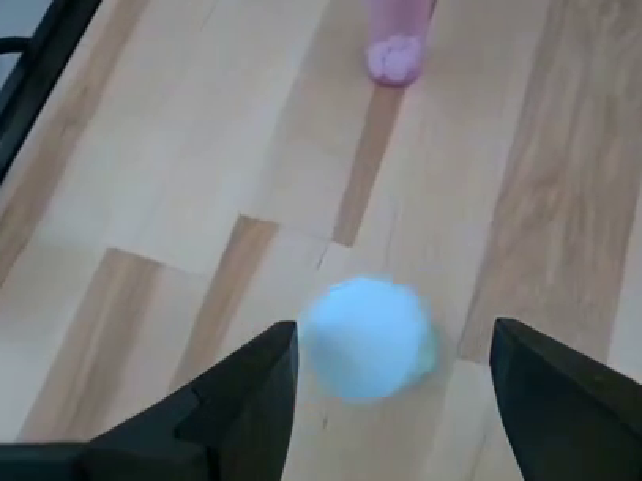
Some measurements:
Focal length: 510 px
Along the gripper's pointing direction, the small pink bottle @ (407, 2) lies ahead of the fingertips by 0.081 meters.
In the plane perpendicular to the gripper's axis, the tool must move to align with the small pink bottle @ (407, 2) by 0.007 meters to the right and 0.074 meters up.
